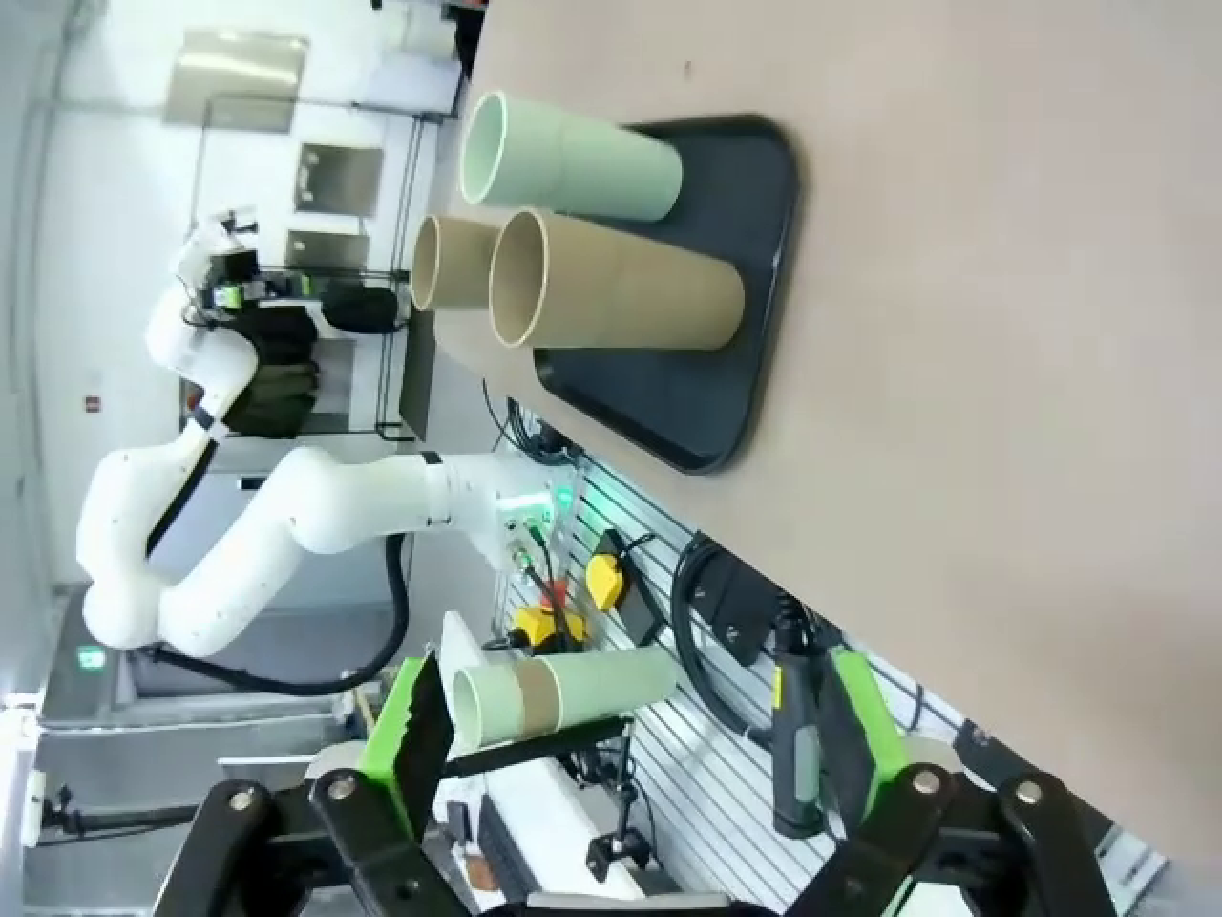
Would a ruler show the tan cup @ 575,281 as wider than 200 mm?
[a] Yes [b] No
b

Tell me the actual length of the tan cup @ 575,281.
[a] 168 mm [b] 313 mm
a

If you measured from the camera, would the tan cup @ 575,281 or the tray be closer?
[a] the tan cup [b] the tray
a

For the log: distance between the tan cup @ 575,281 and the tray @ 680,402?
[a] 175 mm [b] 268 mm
a

